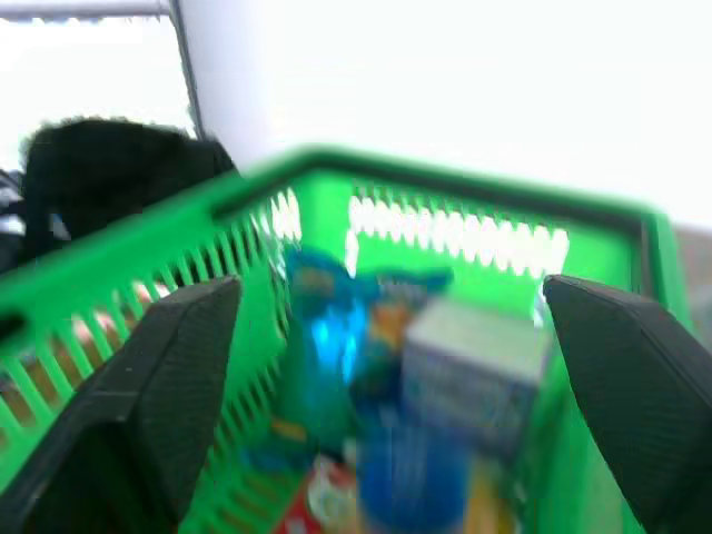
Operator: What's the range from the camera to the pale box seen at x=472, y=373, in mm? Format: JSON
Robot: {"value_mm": 235}
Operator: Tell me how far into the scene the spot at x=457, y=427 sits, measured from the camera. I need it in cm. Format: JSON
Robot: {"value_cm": 24.7}
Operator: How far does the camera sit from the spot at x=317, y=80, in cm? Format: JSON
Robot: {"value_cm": 81.0}
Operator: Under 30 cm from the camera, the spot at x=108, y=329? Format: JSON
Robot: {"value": true}
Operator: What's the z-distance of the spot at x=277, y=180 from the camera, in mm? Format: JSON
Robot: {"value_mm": 345}
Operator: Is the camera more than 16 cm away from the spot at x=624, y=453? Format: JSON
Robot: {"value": false}
